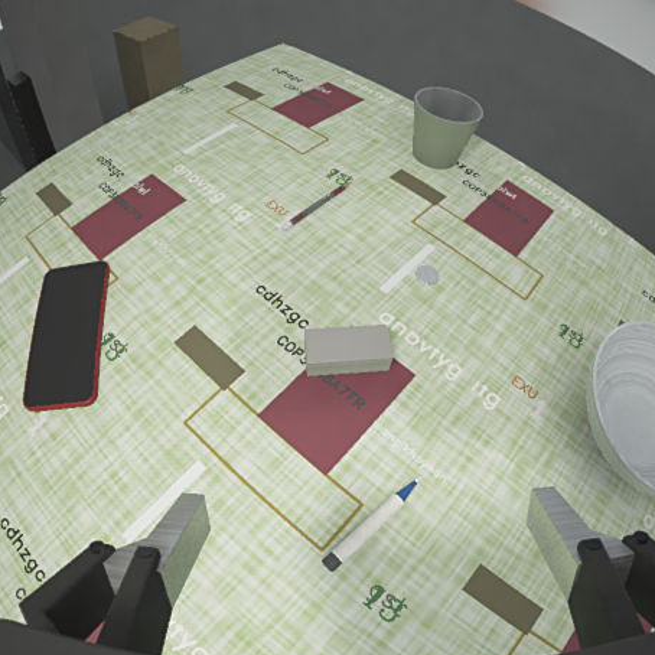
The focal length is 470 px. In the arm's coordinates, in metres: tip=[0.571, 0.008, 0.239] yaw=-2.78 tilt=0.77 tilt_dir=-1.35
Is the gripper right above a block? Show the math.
Block: at (346, 349)
Where the gripper would land if it went straight down: (332, 560)
Offset right in the image ≈ 0.009 m
Offset up in the image ≈ 0.165 m
Image right, in the arm's axes = (cos(yaw), sin(yaw)) = (cos(-2.78), sin(-2.78)) = (-0.935, -0.354)
Image up, in the arm's axes = (-sin(yaw), cos(yaw)) = (0.354, -0.935)
Move = offset right · image right + offset up · image up = 0.009 · (-0.935, -0.354) + 0.165 · (0.354, -0.935) = (0.050, -0.157) m
Goal = tip + move = (0.571, 0.008) + (0.050, -0.157) = (0.621, -0.149) m
Length of the move = √(0.050² + (-0.157)²) = 0.165 m
Lined up (within 0.02 m)? 0.165 ≥ 0.02, so no
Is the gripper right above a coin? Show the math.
Coin: at (427, 274)
Where the gripper would land if it went straight down: (332, 560)
Offset right in the image ≈ 0.090 m
Offset up in the image ≈ 0.266 m
Image right, in the arm's axes = (cos(yaw), sin(yaw)) = (cos(-2.78), sin(-2.78)) = (-0.935, -0.354)
Image up, in the arm's axes = (-sin(yaw), cos(yaw)) = (0.354, -0.935)
Move = offset right · image right + offset up · image up = 0.090 · (-0.935, -0.354) + 0.266 · (0.354, -0.935) = (0.010, -0.281) m
Goal = tip + move = (0.571, 0.008) + (0.010, -0.281) = (0.581, -0.273) m
Length of the move = √(0.010² + (-0.281)²) = 0.281 m
Lined up (within 0.02 m)? 0.281 ≥ 0.02, so no
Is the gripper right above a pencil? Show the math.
Pencil: at (313, 207)
Where the gripper would land if it went straight down: (332, 560)
Offset right in the image ≈ -0.026 m
Offset up in the image ≈ 0.343 m
Image right, in the arm's axes = (cos(yaw), sin(yaw)) = (cos(-2.78), sin(-2.78)) = (-0.935, -0.354)
Image up, in the arm's axes = (-sin(yaw), cos(yaw)) = (0.354, -0.935)
Move = offset right · image right + offset up · image up = -0.026 · (-0.935, -0.354) + 0.343 · (0.354, -0.935) = (0.146, -0.312) m
Goal = tip + move = (0.571, 0.008) + (0.146, -0.312) = (0.717, -0.304) m
Length of the move = √(0.146² + (-0.312)²) = 0.344 m
Lined up (within 0.02 m)? 0.344 ≥ 0.02, so no
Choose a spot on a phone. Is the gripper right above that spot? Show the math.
Phone: at (67, 338)
Where the gripper would land if it went straight down: (332, 560)
Offset right in the image ≈ -0.244 m
Offset up in the image ≈ 0.169 m
Image right, in the arm's axes = (cos(yaw), sin(yaw)) = (cos(-2.78), sin(-2.78)) = (-0.935, -0.354)
Image up, in the arm's axes = (-sin(yaw), cos(yaw)) = (0.354, -0.935)
Move = offset right · image right + offset up · image up = -0.244 · (-0.935, -0.354) + 0.169 · (0.354, -0.935) = (0.288, -0.072) m
Goal = tip + move = (0.571, 0.008) + (0.288, -0.072) = (0.859, -0.064) m
Length of the move = √(0.288² + (-0.072)²) = 0.297 m
Lined up (within 0.02 m)? 0.297 ≥ 0.02, so no
